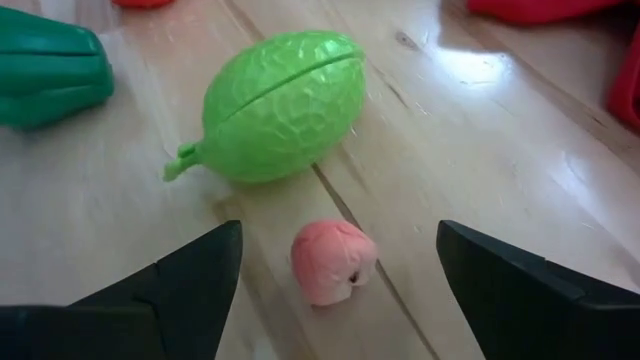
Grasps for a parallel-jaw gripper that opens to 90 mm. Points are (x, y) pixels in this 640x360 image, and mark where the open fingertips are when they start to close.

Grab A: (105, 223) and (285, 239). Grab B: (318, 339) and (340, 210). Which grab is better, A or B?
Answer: B

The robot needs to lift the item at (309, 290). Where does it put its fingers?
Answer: [[261, 252], [402, 284]]

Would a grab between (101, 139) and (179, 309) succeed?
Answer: No

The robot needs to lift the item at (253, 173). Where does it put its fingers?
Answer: [[196, 92], [384, 175]]

